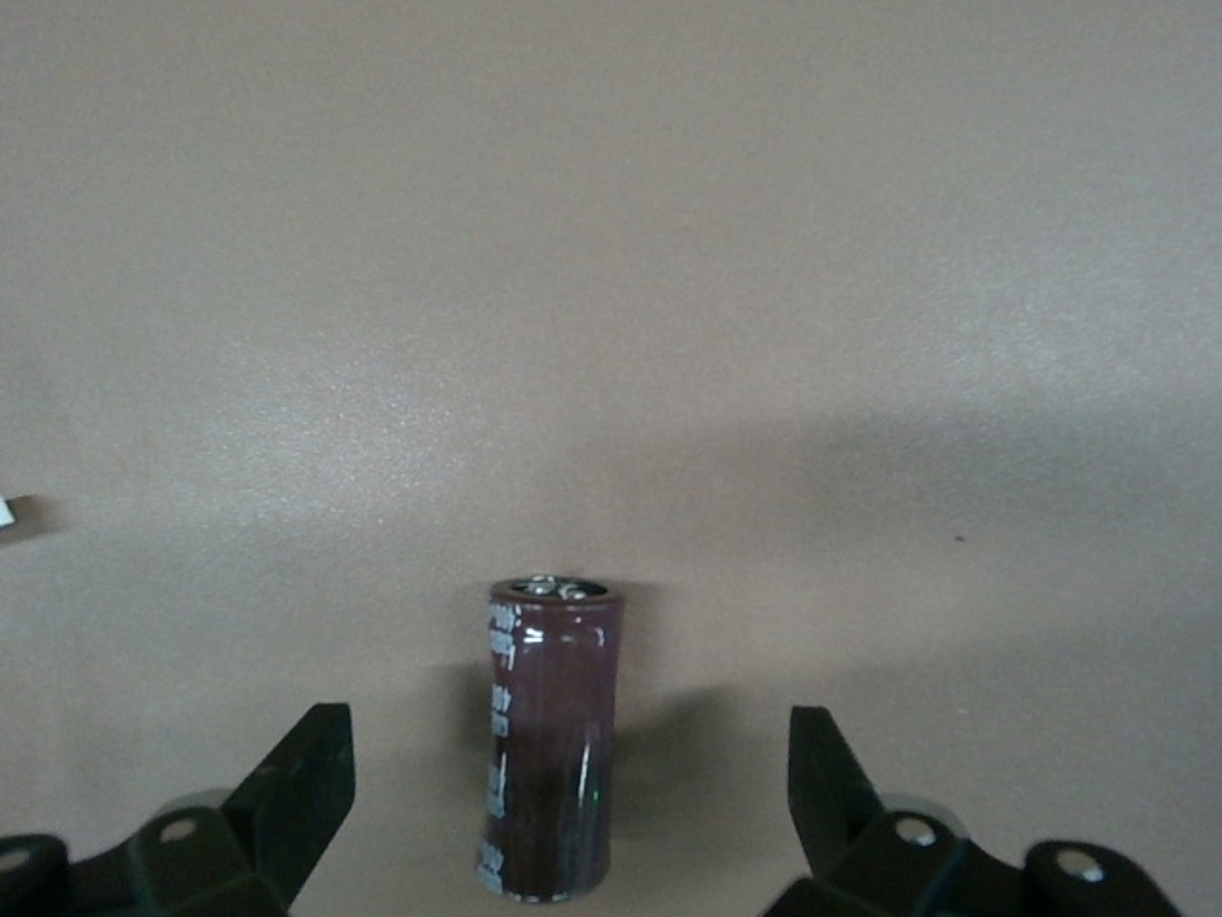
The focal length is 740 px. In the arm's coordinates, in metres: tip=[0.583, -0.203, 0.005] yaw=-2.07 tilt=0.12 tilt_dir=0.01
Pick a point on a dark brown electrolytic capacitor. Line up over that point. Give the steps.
Dark brown electrolytic capacitor: pixel (550, 736)
Where the gripper would land: (570, 746)
Error right in the picture: about -0.002 m
Error up in the picture: about 0.008 m
Picture right, in the arm's axes = (cos(yaw), sin(yaw)) = (cos(-2.07), sin(-2.07)) = (-0.479, -0.878)
Picture up, in the arm's axes = (-sin(yaw), cos(yaw)) = (0.878, -0.479)
Move = error right * picture right + error up * picture up = -0.002 * (-0.479, -0.878) + 0.008 * (0.878, -0.479) = (0.008, -0.002) m
New position = tip + move = (0.583, -0.203) + (0.008, -0.002) = (0.591, -0.205) m
Length of the move = sqrt(0.008^2 + (-0.002)^2) = 0.008 m
Lined up already (within 0.02 m)? 0.008 < 0.02, so yes
